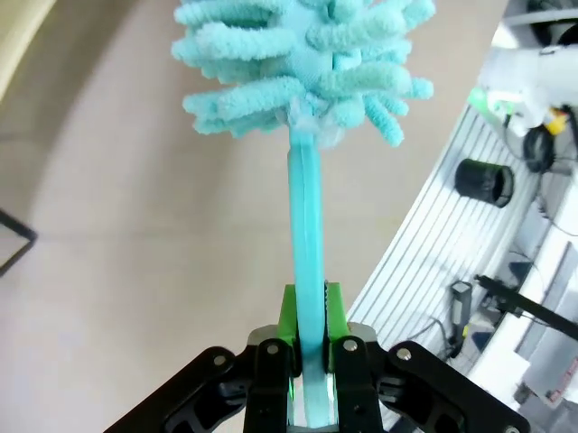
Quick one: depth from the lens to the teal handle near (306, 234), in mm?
around 106 mm

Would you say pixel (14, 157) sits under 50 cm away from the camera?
yes

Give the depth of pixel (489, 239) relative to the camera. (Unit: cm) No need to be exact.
around 69 cm

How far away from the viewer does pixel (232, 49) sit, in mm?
around 87 mm

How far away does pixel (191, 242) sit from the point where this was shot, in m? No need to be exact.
around 0.32 m

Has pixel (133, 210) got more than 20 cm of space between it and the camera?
yes

